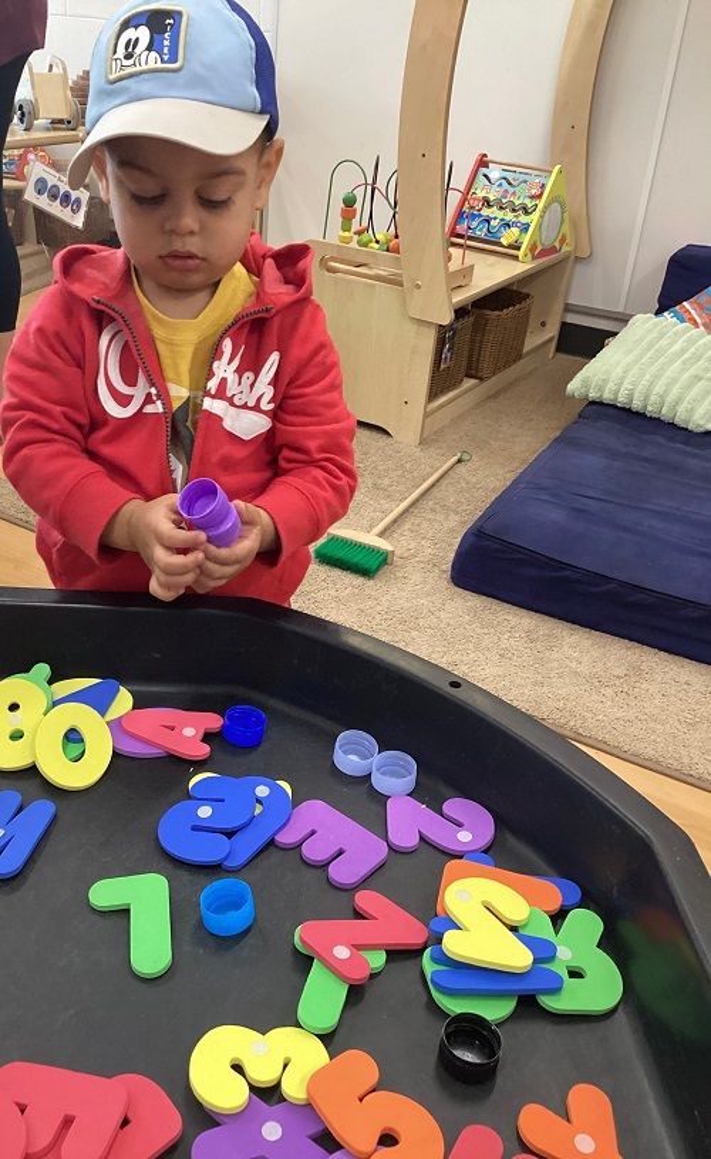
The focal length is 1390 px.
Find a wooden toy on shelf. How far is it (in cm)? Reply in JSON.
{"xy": [49, 98], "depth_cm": 413.2}
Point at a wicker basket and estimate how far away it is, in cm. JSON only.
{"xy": [451, 354], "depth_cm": 350.5}
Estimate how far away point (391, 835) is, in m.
1.737
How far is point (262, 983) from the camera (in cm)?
163.3
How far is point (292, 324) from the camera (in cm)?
195.3
